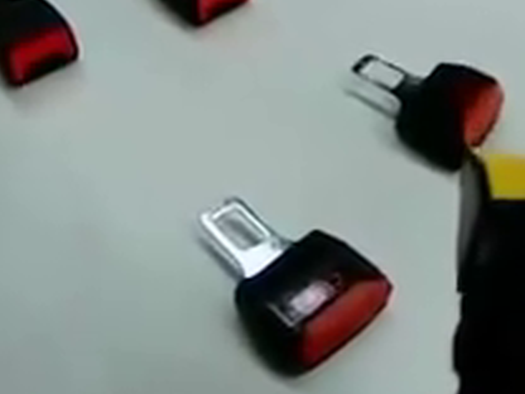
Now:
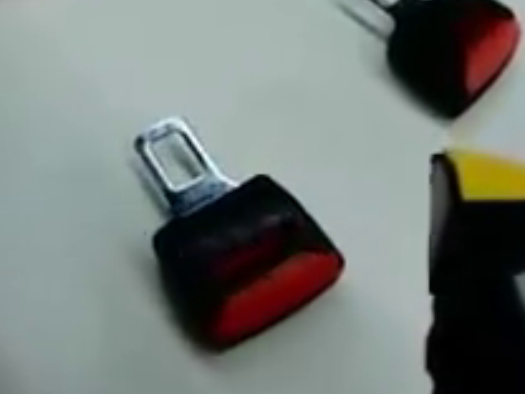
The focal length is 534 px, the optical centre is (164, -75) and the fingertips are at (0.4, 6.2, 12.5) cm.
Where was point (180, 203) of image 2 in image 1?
[248, 263]
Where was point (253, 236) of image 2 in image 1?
[318, 276]
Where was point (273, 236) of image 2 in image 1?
[335, 274]
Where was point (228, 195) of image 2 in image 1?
[290, 250]
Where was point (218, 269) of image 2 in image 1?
[292, 307]
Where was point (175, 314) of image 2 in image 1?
[257, 351]
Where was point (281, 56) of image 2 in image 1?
[307, 139]
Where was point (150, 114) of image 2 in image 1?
[206, 198]
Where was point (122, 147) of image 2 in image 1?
[187, 227]
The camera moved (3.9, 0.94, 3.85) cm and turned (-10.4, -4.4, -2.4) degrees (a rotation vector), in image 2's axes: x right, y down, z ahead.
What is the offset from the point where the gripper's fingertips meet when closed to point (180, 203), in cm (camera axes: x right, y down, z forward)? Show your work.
Same point in image 1: (248, 263)
Lens distortion: too large to triangulate
Estimated depth ≈ 17.3 cm
Right of the camera ≈ 0.6 cm
Down from the camera ≈ 10.0 cm
Offset = (right, down, depth) - fingertips = (0.6, 10.0, 17.3) - (0.4, 6.2, 12.5) = (0.2, 3.8, 4.8) cm
Between the fingers? no
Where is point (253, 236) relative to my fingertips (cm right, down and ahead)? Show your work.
Same point in image 1: (318, 276)
Lens distortion: too large to triangulate
Estimated depth ≈ 13.8 cm
Right of the camera ≈ 2.6 cm
Down from the camera ≈ 9.2 cm
Offset = (right, down, depth) - fingertips = (2.6, 9.2, 13.8) - (0.4, 6.2, 12.5) = (2.2, 3.0, 1.3) cm
Between the fingers? no
